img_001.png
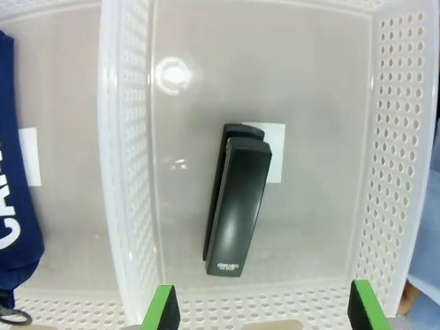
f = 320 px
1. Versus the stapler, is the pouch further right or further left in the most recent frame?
left
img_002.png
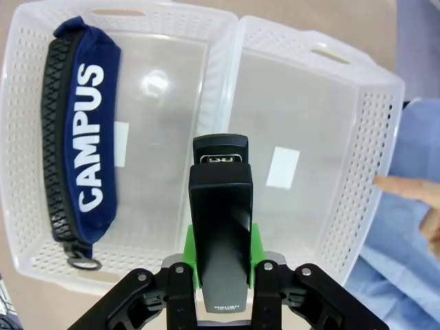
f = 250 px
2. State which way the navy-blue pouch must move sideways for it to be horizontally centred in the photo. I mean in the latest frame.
right
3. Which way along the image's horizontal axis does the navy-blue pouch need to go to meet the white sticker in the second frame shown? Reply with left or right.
right
